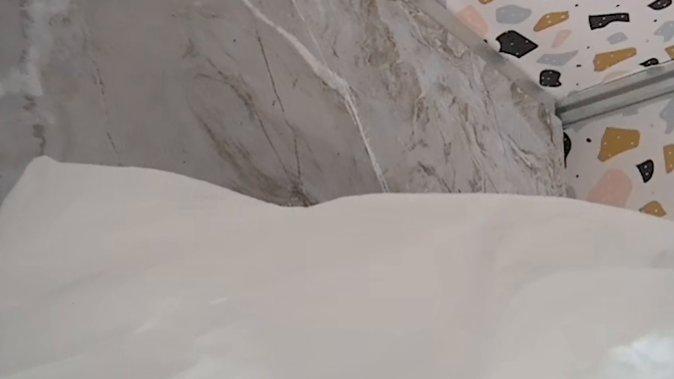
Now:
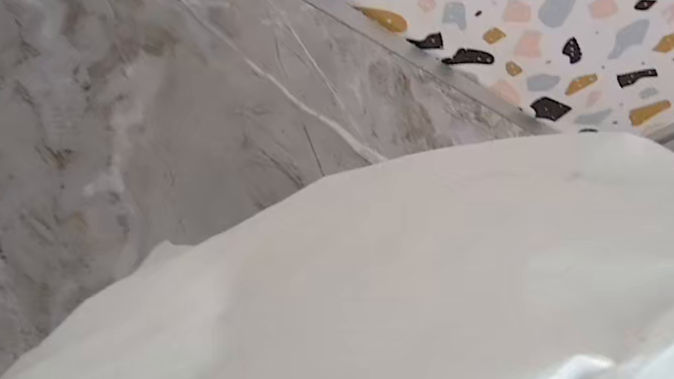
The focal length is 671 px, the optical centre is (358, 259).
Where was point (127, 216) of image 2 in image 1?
[44, 127]
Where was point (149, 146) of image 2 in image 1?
[74, 42]
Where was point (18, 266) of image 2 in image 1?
out of view
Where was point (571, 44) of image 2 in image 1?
out of view
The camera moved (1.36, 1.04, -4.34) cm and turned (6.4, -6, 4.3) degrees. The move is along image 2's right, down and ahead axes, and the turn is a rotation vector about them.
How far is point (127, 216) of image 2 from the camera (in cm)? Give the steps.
Match in image 1: (44, 127)
Lens distortion: small, but non-square pixels can throw off triangulation
Depth by eye ≈ 38.2 cm
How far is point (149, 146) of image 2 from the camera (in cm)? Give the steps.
Match in image 1: (74, 42)
Lens distortion: small, but non-square pixels can throw off triangulation
Depth by eye ≈ 40.5 cm
